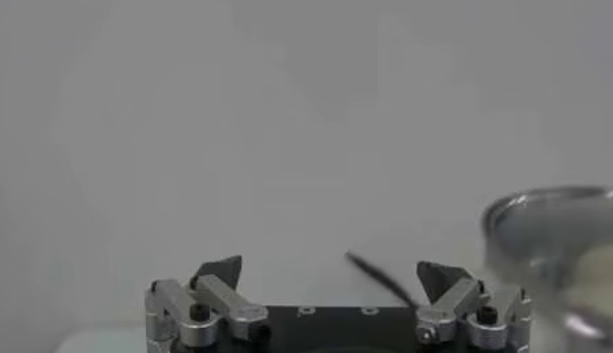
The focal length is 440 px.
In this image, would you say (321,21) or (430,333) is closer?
(430,333)

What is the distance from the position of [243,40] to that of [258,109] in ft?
0.26

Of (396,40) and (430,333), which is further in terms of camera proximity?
(396,40)

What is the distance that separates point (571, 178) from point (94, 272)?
0.62 m

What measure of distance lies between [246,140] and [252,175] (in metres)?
0.04

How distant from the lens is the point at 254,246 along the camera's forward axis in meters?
0.55

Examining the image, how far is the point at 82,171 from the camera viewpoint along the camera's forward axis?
0.50m

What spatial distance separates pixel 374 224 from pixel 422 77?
192 millimetres

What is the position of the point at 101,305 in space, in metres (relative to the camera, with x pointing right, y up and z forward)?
(-0.256, -0.161, 0.548)

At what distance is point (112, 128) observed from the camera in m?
0.49

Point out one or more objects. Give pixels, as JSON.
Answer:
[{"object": "steamer", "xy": [583, 236]}]

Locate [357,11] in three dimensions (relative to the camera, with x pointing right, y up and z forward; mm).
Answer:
(58, 187, 488)

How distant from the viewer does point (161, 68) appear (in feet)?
1.58

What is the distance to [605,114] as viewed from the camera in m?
0.55

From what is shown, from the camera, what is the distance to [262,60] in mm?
492

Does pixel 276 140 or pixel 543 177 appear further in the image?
pixel 543 177

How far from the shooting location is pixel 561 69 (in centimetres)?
53.1

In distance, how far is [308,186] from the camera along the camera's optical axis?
1.768 feet
